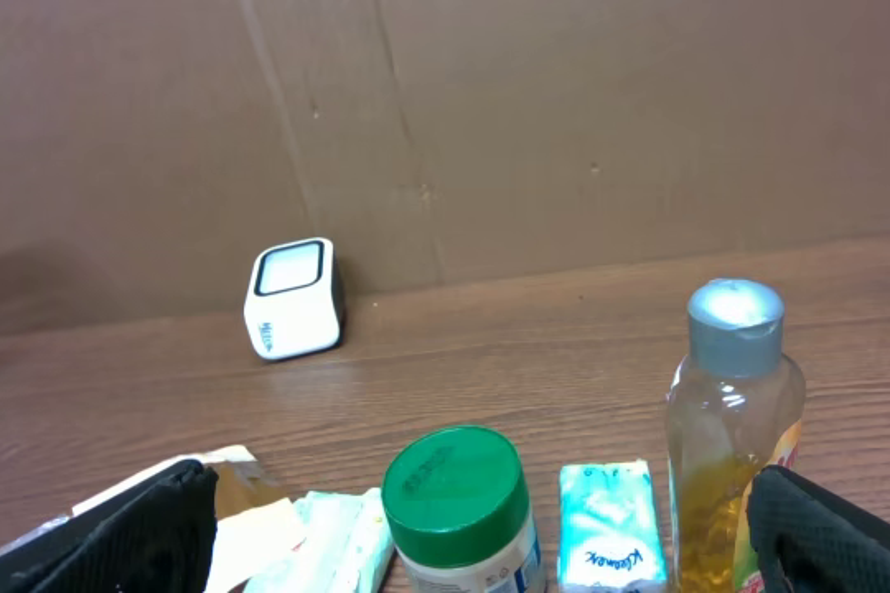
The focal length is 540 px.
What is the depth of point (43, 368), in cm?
65.2
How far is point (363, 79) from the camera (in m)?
0.561
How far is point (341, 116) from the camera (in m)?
0.581
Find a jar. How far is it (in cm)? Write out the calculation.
Position in the image: (455, 496)
Edge pixels: (392, 531), (529, 502)
Apparent size = sqrt((529 - 392)^2 + (531 - 502)^2) = 140 px
Physical size ≈ 6.1 cm
Distance = focal length * physical size / apparent size = 540 * 6.1 / 140 = 23.5 cm
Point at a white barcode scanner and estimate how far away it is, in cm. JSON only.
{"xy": [294, 297], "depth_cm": 53.2}
